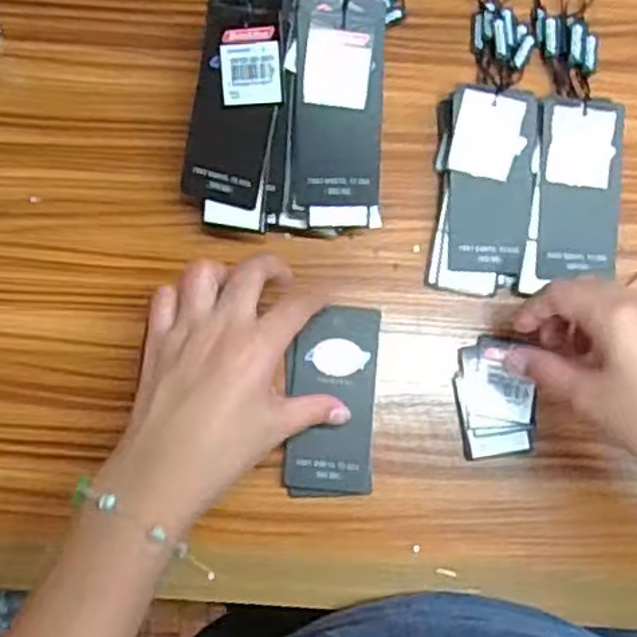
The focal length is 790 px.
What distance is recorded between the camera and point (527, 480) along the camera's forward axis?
0.480 m

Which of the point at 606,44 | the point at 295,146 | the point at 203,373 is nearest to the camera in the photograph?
the point at 203,373

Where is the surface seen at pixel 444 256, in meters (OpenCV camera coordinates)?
(0.077, -0.038, 0.483)

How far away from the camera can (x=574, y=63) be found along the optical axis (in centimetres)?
49.7

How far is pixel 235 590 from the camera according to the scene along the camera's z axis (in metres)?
0.472

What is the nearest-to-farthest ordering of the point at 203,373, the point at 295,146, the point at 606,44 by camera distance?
the point at 203,373 < the point at 295,146 < the point at 606,44

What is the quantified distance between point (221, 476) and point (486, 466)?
18.1 centimetres

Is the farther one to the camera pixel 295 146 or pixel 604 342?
pixel 295 146

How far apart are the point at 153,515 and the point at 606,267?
11.84 inches

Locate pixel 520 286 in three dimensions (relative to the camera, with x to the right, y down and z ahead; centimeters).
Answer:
(12.4, -2.0, 48.2)

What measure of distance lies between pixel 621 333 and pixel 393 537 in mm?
184

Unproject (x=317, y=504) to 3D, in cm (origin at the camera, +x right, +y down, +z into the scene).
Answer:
(-0.1, 11.1, 47.5)

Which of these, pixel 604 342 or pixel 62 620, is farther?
pixel 604 342

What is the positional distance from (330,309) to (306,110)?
119 mm

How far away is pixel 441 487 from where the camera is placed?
478 mm

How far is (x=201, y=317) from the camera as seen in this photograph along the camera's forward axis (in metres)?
0.403

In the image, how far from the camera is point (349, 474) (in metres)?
0.468

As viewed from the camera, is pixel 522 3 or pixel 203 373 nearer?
pixel 203 373

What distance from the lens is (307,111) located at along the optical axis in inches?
17.75

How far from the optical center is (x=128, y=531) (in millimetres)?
349

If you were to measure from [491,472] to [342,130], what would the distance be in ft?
0.732

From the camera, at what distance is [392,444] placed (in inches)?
18.75

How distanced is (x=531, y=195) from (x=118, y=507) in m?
0.296
